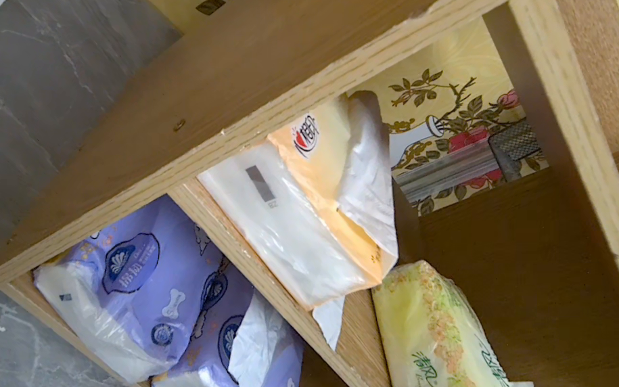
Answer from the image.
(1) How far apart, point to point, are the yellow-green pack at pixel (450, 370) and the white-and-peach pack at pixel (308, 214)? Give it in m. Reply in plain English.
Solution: distance from the yellow-green pack at pixel (450, 370) to the white-and-peach pack at pixel (308, 214) is roughly 0.148 m
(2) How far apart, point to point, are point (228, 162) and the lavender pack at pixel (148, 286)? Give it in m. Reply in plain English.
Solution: distance from point (228, 162) to the lavender pack at pixel (148, 286) is roughly 0.139 m
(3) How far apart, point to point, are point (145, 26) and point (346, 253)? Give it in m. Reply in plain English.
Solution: distance from point (145, 26) to point (346, 253) is roughly 0.411 m
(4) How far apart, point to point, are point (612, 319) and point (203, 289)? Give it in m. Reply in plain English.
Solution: distance from point (612, 319) to point (203, 289) is roughly 0.305 m
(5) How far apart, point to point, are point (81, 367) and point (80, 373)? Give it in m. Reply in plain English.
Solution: distance from point (81, 367) to point (80, 373) is roughly 0.004 m
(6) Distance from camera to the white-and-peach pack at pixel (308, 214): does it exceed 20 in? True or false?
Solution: false
